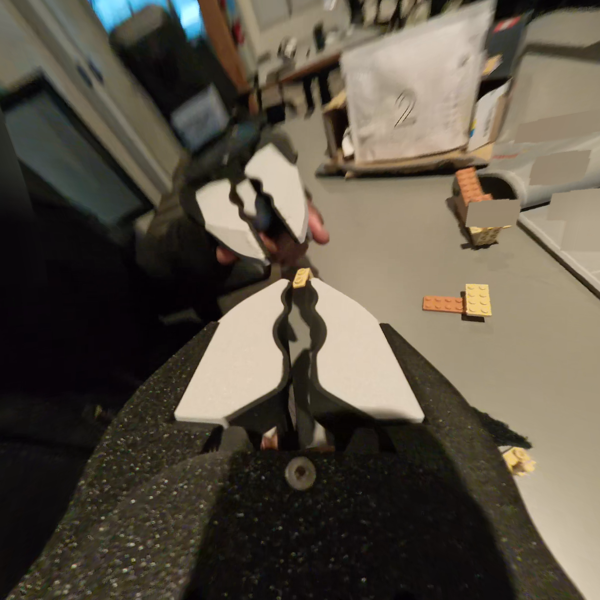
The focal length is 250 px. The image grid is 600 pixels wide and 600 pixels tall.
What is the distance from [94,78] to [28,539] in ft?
11.620

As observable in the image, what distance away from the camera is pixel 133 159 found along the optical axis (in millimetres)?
2742

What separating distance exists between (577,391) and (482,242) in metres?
0.145

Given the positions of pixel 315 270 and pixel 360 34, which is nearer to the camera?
pixel 315 270

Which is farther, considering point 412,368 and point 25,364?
point 25,364

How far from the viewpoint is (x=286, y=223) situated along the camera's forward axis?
0.461 ft

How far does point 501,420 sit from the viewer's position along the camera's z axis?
6.55 inches

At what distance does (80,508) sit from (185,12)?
5405 millimetres

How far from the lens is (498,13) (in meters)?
2.056

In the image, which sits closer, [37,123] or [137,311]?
[137,311]

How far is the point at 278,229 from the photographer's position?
227mm

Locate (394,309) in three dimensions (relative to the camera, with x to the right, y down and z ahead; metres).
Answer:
(0.090, 0.009, 0.242)

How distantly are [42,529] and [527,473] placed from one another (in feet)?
0.890

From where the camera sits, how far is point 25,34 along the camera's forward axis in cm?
190.0

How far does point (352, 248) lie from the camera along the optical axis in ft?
1.017

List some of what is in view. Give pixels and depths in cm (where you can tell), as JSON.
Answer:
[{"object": "white bag", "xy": [409, 97], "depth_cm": 34.5}, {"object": "small yellow plate", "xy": [300, 280], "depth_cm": 13.8}, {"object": "grey table", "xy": [406, 247], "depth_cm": 28.5}, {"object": "rolled booklet", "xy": [526, 182]}]

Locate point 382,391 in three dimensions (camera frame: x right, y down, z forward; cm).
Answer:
(2.3, 2.6, 7.0)

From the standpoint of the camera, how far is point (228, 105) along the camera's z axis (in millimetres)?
1769
